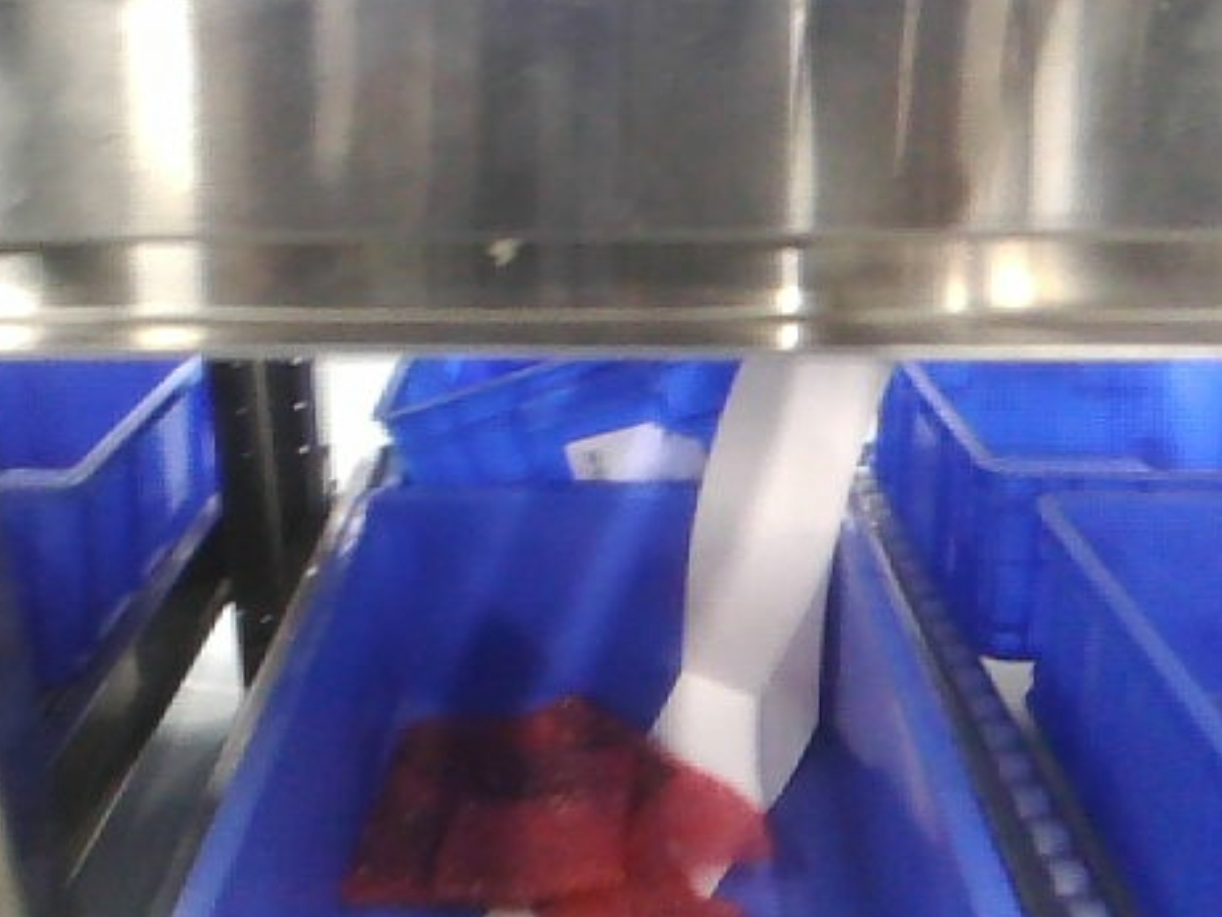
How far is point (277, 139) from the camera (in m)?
0.326
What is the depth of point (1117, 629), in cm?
81.6
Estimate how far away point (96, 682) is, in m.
1.006
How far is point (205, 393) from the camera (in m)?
1.249
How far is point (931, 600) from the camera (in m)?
1.139
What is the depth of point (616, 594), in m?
0.953
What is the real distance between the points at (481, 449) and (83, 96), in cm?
67.9
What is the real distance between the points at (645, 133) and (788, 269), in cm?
6.5
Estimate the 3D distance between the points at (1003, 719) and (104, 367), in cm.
97.8
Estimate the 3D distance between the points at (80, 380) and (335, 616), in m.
0.758
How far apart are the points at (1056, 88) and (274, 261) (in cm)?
21.0
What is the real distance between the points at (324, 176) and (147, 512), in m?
0.874
